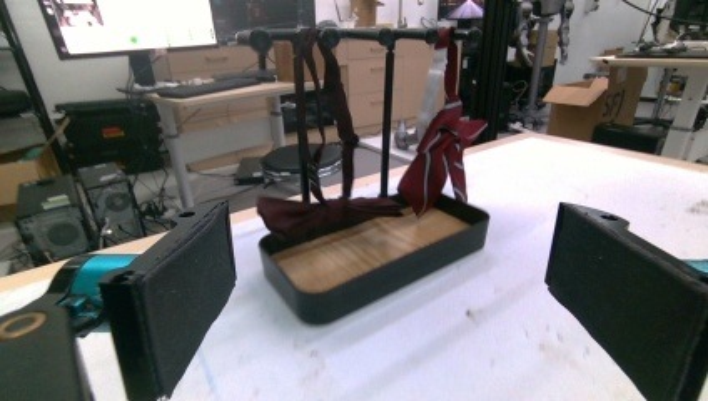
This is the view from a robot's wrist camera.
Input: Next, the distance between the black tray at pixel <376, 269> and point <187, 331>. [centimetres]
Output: 20 cm
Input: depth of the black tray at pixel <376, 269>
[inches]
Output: 10 in
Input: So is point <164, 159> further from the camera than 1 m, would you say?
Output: yes
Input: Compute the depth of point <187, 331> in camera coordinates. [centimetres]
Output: 7 cm
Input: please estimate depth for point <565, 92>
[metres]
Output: 2.04 m
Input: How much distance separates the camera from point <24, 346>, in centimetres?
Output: 5 cm
